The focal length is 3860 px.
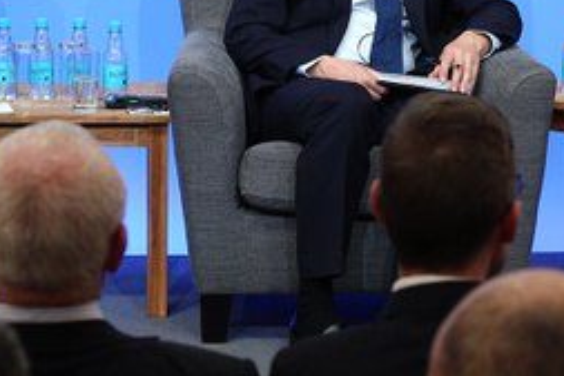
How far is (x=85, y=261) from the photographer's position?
15.0ft

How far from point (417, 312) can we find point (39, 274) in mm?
527

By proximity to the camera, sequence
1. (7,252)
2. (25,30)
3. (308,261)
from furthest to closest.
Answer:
(25,30) → (308,261) → (7,252)

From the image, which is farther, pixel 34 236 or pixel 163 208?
pixel 163 208

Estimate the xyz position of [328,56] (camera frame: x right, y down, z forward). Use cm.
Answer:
(12, -33, 961)

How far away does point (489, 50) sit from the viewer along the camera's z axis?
974 cm

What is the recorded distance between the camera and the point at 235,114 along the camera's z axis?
924 centimetres

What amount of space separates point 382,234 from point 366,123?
0.37m

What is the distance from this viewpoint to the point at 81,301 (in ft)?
15.0

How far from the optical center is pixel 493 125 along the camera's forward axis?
17.3ft

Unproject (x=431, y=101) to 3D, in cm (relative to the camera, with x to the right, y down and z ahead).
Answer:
(21, -12, 535)

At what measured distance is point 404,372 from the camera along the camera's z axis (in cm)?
466

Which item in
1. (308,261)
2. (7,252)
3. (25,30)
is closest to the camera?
(7,252)

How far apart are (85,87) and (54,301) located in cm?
578

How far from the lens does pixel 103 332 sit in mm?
4546

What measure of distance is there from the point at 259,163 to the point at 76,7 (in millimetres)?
2234

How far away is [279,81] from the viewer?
951 cm

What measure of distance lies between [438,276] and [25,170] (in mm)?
597

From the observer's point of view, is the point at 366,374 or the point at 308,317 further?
the point at 308,317

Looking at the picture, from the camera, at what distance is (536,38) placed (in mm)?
11597

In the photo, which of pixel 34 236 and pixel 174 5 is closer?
pixel 34 236

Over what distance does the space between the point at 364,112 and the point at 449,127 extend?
3.88 m

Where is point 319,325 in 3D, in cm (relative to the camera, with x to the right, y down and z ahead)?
(9, 32, 902)
